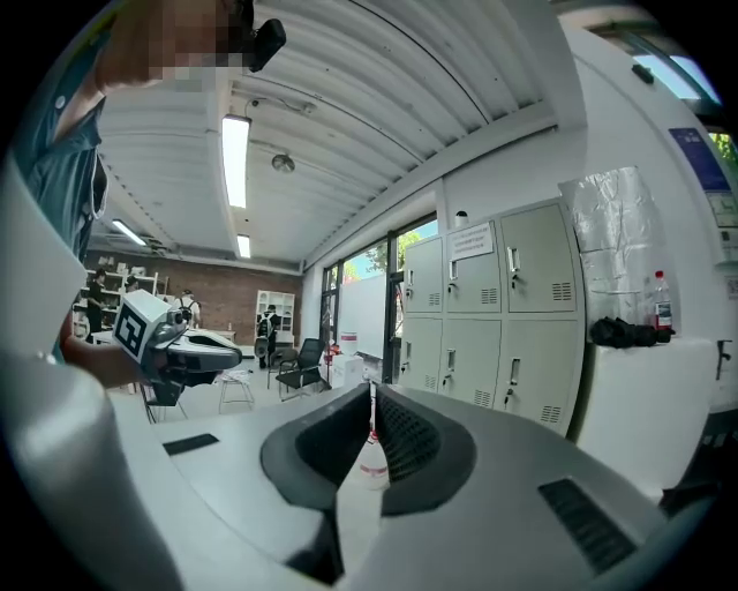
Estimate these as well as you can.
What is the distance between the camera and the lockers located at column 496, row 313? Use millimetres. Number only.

659

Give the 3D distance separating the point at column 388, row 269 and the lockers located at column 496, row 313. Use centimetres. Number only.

182.9

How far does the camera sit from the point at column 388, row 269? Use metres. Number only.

2.404

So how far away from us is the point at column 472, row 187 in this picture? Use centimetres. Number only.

124.4

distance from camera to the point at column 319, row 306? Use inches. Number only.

178.7

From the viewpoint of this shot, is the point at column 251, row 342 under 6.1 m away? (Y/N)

Y.

